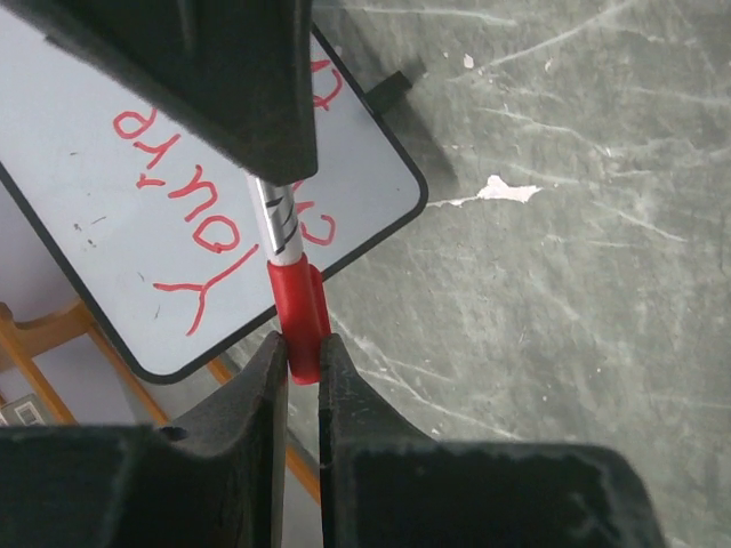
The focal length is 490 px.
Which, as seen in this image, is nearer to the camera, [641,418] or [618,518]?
[618,518]

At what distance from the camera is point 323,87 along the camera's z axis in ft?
1.038

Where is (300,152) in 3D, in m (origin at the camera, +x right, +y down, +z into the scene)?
(-0.014, -0.026, 0.107)

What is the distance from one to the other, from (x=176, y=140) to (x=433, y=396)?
0.903 feet

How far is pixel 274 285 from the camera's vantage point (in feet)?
0.434

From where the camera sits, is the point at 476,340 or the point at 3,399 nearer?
the point at 476,340

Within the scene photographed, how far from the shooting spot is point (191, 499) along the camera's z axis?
40mm

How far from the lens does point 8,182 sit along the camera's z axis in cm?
25.6

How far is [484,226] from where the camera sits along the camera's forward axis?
0.338 m

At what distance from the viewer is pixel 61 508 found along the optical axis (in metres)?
0.029

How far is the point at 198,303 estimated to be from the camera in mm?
273

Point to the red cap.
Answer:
(295, 299)

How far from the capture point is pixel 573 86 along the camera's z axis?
284mm

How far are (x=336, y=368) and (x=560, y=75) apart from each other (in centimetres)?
25.1

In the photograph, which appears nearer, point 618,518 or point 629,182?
point 618,518

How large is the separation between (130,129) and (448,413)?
313 millimetres

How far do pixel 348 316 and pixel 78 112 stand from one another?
25.2cm

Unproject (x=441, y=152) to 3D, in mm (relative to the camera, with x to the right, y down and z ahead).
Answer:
(50, -81, 335)
